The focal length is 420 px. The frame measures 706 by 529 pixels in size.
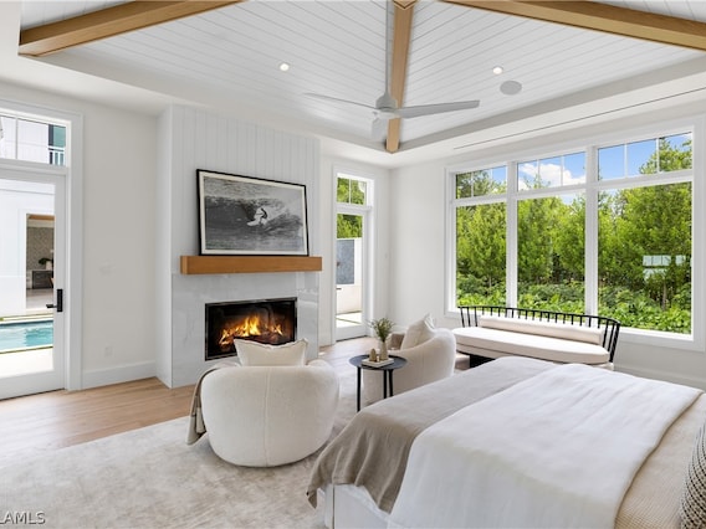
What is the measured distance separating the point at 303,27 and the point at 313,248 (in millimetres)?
2585

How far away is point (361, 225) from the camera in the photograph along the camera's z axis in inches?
276

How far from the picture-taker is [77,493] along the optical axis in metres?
2.38

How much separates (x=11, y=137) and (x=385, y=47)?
12.1 ft

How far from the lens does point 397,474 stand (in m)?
1.78

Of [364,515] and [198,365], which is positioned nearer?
[364,515]

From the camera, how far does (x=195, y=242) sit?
14.7 ft

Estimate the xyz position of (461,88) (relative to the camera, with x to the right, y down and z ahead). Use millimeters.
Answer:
(1211, -1958, 4649)

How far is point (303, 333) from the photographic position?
17.6ft

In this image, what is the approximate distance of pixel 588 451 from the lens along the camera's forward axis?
1.59 meters

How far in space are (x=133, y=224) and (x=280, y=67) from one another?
230 cm

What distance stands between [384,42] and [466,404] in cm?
353

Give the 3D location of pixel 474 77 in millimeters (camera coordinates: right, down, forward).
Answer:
(1286, -1985, 4430)

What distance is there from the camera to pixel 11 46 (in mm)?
3219

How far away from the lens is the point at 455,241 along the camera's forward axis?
6.44m

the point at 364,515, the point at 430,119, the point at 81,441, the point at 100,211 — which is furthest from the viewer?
the point at 430,119

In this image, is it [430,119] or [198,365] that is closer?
[198,365]

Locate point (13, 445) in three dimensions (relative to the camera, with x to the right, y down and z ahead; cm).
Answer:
(-243, 130, 300)

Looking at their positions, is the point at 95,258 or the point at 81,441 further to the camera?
the point at 95,258

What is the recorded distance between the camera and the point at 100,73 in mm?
3724

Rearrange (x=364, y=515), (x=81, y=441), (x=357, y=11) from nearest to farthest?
(x=364, y=515), (x=81, y=441), (x=357, y=11)

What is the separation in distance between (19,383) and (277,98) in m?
3.86

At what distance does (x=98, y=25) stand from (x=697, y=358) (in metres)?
6.08
